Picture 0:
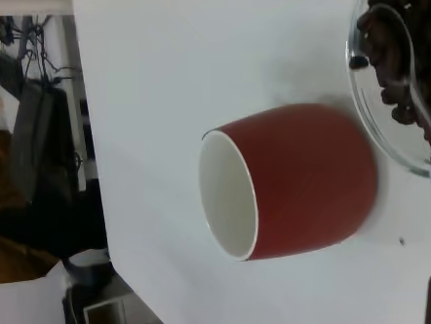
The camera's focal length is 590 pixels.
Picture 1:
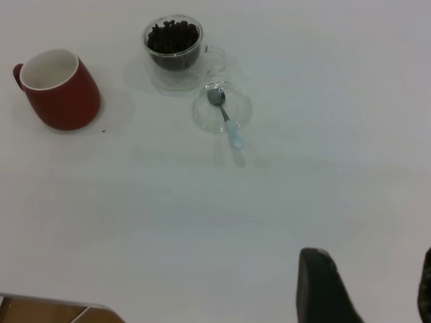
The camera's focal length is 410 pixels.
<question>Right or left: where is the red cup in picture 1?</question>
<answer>Left.</answer>
